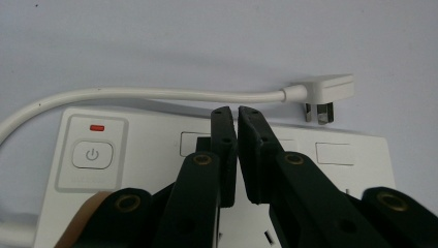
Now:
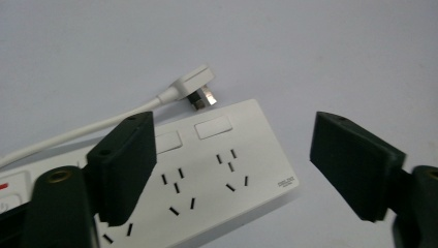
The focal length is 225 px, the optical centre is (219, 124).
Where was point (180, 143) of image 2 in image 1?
hidden
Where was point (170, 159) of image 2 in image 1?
hidden
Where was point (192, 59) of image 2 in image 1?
[318, 60]
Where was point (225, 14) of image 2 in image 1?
[365, 24]
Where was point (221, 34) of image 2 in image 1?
[355, 44]
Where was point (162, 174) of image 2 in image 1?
hidden
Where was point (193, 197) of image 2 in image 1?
hidden
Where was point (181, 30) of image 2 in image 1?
[315, 22]
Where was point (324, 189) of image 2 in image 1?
out of view
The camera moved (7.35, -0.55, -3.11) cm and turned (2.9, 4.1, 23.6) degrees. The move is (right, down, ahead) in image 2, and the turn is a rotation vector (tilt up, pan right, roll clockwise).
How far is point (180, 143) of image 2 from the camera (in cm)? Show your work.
Match in image 1: hidden, so can't triangulate
Depth ≈ 17.2 cm
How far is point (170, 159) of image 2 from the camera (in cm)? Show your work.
Match in image 1: hidden, so can't triangulate
Depth ≈ 16.7 cm
